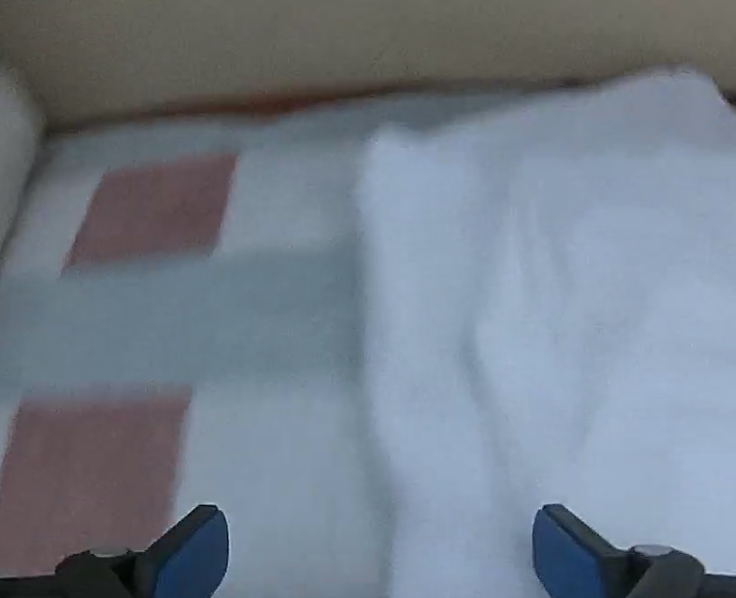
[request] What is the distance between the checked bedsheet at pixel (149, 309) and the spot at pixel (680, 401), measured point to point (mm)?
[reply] 176mm
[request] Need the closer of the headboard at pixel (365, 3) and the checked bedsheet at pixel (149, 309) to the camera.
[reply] the checked bedsheet
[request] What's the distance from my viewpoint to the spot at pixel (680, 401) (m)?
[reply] 0.188m
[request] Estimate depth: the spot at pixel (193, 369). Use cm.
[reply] 21.0cm
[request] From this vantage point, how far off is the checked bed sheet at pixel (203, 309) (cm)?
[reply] 22.6cm
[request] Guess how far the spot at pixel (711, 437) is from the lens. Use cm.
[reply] 17.9cm
